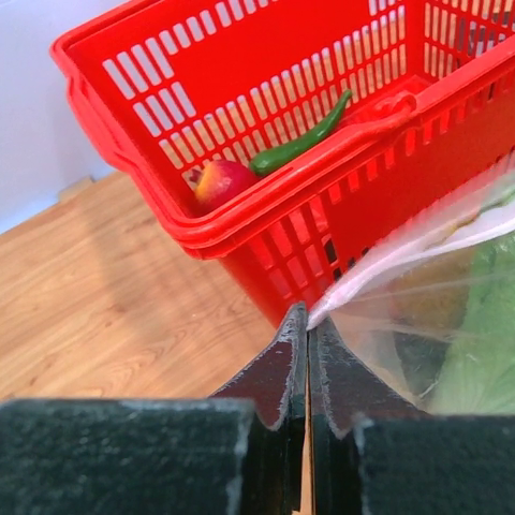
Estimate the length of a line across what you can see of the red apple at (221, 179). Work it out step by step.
Actual span ≈ 6.4 cm
Endpoints: (195, 197), (243, 166)
Span in the image = sqrt((243 - 195)^2 + (197 - 166)^2) = 57 px
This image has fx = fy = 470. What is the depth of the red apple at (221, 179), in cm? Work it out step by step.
Depth = focal length * actual span / span in the image = 470 * 6.4 / 57 = 52.8 cm
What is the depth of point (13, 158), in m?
0.615
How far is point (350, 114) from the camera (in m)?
0.635
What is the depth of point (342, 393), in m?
0.082
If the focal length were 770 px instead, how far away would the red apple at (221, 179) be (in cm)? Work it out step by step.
Depth = focal length * actual span / span in the image = 770 * 6.4 / 57 = 86.5 cm
